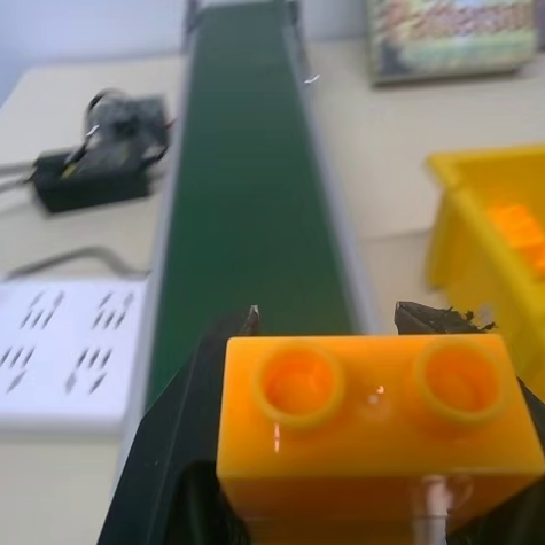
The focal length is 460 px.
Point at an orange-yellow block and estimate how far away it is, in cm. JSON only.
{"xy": [343, 429], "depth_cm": 5.6}
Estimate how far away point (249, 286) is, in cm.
19.5
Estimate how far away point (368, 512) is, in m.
0.062
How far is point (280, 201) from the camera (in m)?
0.236
